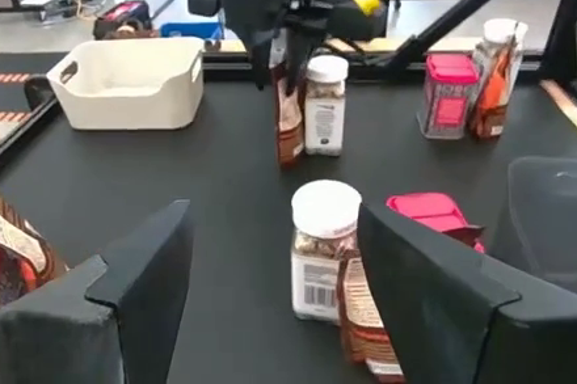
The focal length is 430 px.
Question: From the camera's view, which side of the gripper, right or left, is the same side the seasoning jar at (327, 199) is on?
A. right
B. left
Answer: A. right

Question: When packing items in order from the camera's right side to its left side, would the gripper be packed after the seasoning jar?
A. no
B. yes
Answer: B. yes

